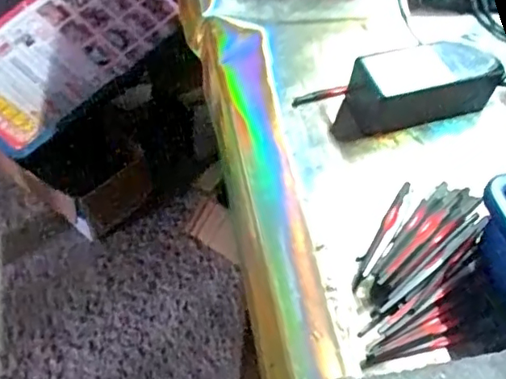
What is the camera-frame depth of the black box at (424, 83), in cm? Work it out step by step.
Edge pixels: (346, 99), (504, 67)
Real span across the line of sight ~ 14.1 cm
Apparent span = sqrt((504 - 346)**2 + (99 - 67)**2) = 161 px
Focal length ~ 590 px
Depth = focal length * real span / apparent span = 590 * 14.1 / 161 = 51.7 cm
